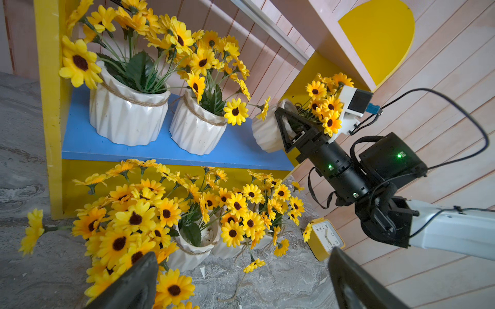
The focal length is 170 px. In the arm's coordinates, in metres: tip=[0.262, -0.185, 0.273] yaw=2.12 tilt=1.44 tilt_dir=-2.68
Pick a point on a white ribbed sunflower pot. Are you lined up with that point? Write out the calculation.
White ribbed sunflower pot: pixel (128, 113)
Going straight down, the gripper lands: below the picture
Error right in the picture: about -0.128 m
Error up in the picture: about 0.157 m
Picture right, in the arm's axes = (cos(yaw), sin(yaw)) = (cos(2.12), sin(2.12)) = (-0.522, 0.853)
Picture up, in the arm's axes = (-sin(yaw), cos(yaw)) = (-0.853, -0.522)
Move = error right * picture right + error up * picture up = -0.128 * (-0.522, 0.853) + 0.157 * (-0.853, -0.522) = (-0.067, -0.191) m
Goal = tip + move = (0.262, -0.185) + (-0.067, -0.191) = (0.195, -0.376) m
Distance to move = sqrt((-0.067)^2 + (-0.191)^2) = 0.202 m
Lined up (within 0.02 m)? 0.202 >= 0.02, so no
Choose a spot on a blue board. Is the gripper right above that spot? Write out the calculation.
Blue board: pixel (238, 152)
Going straight down, the gripper lands: below the picture
Error right in the picture: about 0.055 m
Error up in the picture: about 0.275 m
Picture right, in the arm's axes = (cos(yaw), sin(yaw)) = (cos(2.12), sin(2.12)) = (-0.522, 0.853)
Picture up, in the arm's axes = (-sin(yaw), cos(yaw)) = (-0.853, -0.522)
Move = error right * picture right + error up * picture up = 0.055 * (-0.522, 0.853) + 0.275 * (-0.853, -0.522) = (-0.263, -0.097) m
Goal = tip + move = (0.262, -0.185) + (-0.263, -0.097) = (-0.001, -0.282) m
Distance to move = sqrt((-0.263)^2 + (-0.097)^2) = 0.280 m
Lined up (within 0.02 m)? 0.280 >= 0.02, so no
